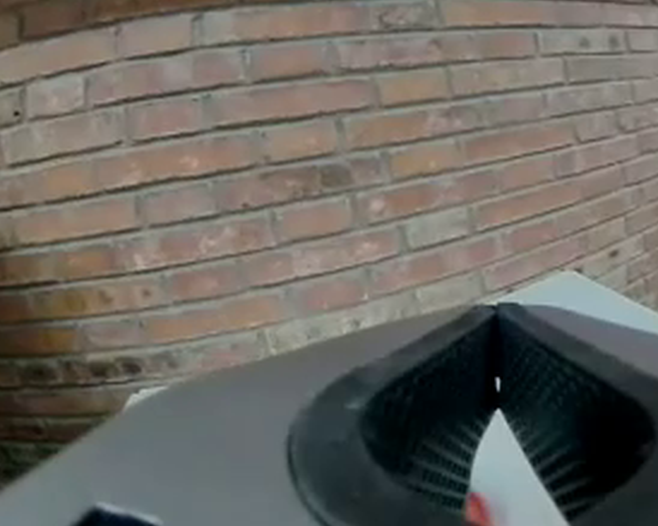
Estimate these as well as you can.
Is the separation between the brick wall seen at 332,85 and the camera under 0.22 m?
No
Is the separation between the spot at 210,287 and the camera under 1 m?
Yes
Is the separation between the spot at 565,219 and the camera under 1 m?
Yes
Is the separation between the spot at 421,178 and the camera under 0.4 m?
No
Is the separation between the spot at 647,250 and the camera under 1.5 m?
Yes
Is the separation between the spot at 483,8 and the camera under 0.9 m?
Yes
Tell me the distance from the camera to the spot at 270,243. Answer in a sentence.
From the lens, the spot at 270,243 is about 0.557 m away.
